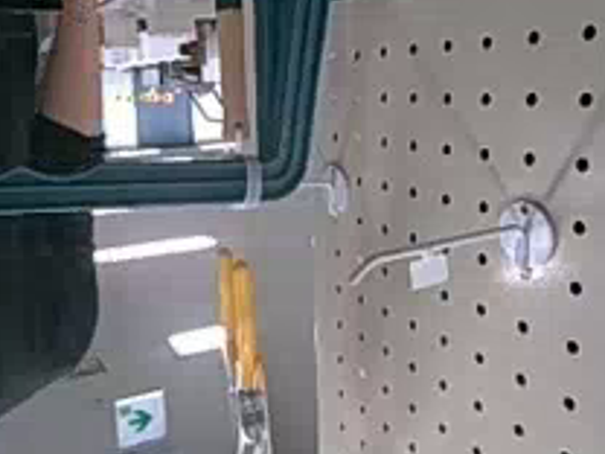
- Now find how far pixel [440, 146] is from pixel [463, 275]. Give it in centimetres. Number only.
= 7.4
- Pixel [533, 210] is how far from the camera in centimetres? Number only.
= 31.8
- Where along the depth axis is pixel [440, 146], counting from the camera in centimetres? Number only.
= 37.2
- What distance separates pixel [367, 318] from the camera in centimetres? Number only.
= 46.4
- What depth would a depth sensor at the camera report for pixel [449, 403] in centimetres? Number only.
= 39.9
